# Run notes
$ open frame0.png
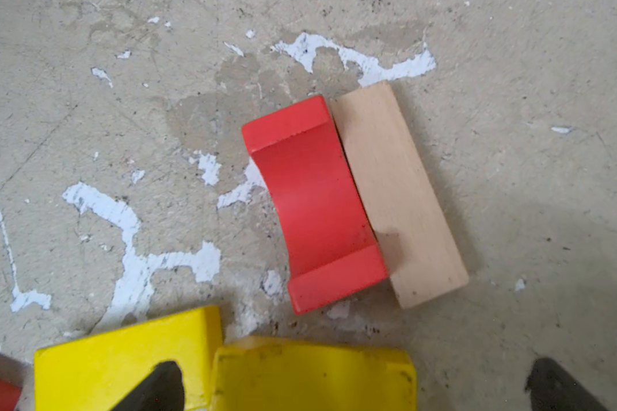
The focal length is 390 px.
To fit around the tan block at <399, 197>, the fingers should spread 1 in.
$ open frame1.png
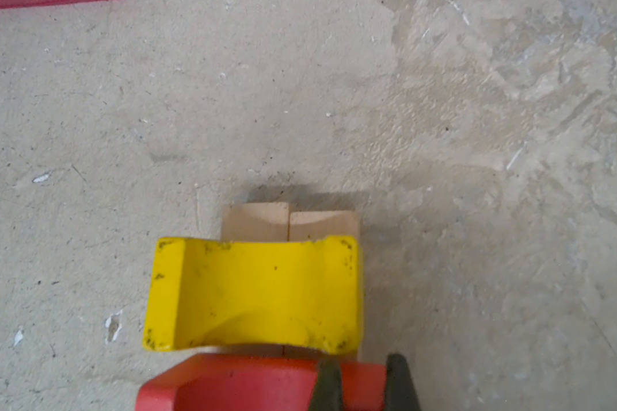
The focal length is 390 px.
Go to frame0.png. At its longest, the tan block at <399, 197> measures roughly 3 in.
